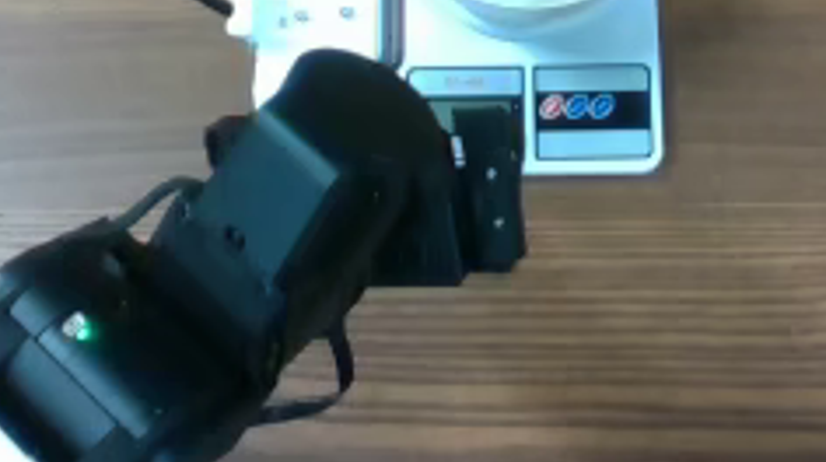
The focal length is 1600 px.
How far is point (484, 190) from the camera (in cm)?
63.8
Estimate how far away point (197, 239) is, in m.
0.518
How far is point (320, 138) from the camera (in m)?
0.494
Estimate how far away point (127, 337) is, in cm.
48.8
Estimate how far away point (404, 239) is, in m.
0.635
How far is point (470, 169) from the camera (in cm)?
63.7
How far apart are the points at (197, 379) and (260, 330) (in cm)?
3.3
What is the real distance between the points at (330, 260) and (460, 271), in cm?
11.1
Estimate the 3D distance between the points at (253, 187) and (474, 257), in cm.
16.8
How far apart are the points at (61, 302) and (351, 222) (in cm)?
9.5
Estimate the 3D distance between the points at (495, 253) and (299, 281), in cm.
13.3
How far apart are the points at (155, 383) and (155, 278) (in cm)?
5.6
